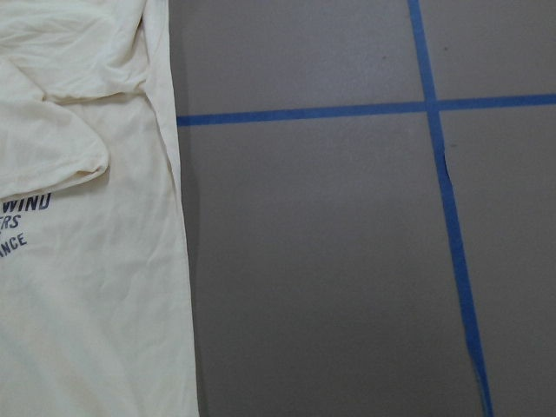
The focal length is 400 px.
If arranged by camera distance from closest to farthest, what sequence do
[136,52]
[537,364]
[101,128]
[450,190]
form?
[537,364] < [450,190] < [101,128] < [136,52]

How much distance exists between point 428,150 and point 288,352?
19.0 cm

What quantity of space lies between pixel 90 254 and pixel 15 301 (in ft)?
0.21

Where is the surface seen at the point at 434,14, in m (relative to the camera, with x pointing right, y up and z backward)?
(0.142, 0.176, -0.366)

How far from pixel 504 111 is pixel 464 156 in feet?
0.18

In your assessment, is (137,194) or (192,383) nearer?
(192,383)

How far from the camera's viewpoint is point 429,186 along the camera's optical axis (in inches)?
12.34

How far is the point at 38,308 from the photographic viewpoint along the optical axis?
0.972 feet

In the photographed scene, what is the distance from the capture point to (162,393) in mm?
274

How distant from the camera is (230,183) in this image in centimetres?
32.4

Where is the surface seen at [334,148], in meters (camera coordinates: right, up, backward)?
(0.046, 0.048, -0.328)

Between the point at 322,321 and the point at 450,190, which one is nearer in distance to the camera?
the point at 322,321

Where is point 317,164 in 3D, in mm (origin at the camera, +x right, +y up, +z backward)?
(31, 34, -325)

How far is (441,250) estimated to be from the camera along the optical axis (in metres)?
0.30

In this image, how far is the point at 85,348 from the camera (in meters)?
0.29

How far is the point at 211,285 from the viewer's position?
0.30 meters

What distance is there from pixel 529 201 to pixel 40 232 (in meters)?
0.38

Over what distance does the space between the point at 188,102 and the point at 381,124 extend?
0.17m

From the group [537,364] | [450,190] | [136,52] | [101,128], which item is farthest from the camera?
[136,52]

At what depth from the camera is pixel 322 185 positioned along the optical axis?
12.55 inches

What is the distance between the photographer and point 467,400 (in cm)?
26.4

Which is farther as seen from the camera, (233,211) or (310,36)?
(310,36)

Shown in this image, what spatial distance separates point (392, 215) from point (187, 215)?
0.524 ft
